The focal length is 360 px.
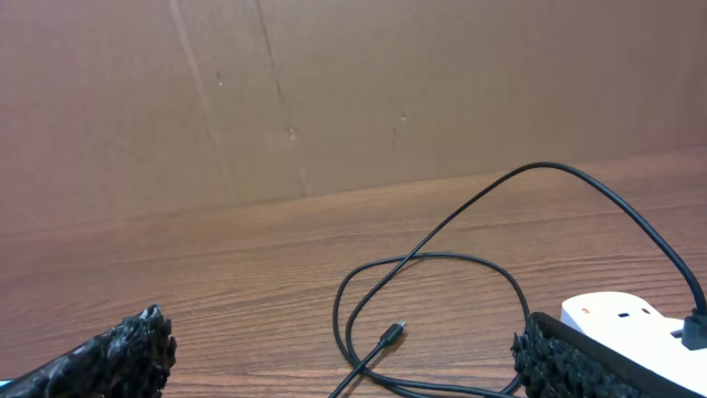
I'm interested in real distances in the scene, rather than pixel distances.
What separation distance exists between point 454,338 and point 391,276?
10.8cm

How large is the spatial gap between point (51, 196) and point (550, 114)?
0.953m

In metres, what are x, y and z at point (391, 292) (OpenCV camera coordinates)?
(0.044, 0.102, 0.384)

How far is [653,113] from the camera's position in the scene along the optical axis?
54.4cm

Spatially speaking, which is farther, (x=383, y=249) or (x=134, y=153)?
(x=134, y=153)

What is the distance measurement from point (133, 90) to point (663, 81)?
845 mm

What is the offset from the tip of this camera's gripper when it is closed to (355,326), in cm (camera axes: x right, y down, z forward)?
(0.5, 9.1, 25.4)

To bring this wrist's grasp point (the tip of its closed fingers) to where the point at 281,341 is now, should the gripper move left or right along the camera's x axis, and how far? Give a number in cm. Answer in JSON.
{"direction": "left", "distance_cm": 6.8}

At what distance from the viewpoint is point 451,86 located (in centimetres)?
56.1

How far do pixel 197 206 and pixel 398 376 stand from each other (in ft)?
1.791

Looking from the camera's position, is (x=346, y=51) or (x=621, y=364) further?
(x=346, y=51)

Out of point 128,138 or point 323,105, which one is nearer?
point 323,105

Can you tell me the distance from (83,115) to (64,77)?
2.63 inches

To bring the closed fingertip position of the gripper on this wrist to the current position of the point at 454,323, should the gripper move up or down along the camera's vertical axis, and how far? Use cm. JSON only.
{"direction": "down", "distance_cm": 8.2}

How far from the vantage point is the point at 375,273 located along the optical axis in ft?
1.373

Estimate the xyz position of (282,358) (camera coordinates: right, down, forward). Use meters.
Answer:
(-0.063, 0.150, 0.331)

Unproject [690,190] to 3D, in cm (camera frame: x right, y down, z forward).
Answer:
(43.2, -0.8, 45.0)

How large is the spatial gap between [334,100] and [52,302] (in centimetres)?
50.4

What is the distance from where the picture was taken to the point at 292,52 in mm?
566

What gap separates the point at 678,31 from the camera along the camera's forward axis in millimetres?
497

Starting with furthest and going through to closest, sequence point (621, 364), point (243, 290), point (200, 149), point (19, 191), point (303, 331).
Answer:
point (19, 191)
point (200, 149)
point (243, 290)
point (303, 331)
point (621, 364)

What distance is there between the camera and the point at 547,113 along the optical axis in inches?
22.09

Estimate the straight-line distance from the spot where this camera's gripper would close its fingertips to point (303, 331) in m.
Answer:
0.285

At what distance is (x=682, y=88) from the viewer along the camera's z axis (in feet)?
1.727

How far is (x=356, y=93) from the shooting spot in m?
0.581

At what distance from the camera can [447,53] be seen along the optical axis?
0.541 metres

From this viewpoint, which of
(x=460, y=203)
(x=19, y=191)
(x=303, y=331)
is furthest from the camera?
(x=19, y=191)
